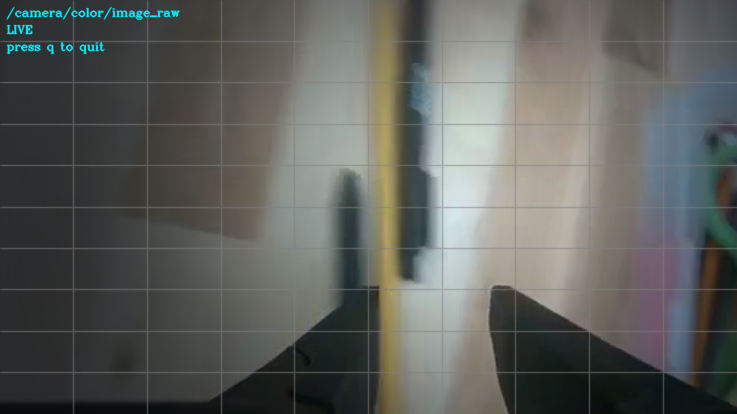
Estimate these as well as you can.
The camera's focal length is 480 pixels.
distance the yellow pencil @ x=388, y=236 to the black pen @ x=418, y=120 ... 4.7 cm.
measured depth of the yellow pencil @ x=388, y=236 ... 18.4 cm.
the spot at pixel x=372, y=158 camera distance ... 18.5 cm.
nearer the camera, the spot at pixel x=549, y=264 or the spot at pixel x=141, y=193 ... The spot at pixel x=141, y=193.
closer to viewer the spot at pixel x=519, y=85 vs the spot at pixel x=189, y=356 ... The spot at pixel x=189, y=356.
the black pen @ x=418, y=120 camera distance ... 18.8 cm.
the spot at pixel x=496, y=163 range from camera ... 19.8 cm.
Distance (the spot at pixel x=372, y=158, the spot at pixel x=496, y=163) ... 5.4 cm.
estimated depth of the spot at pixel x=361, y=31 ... 18.6 cm.
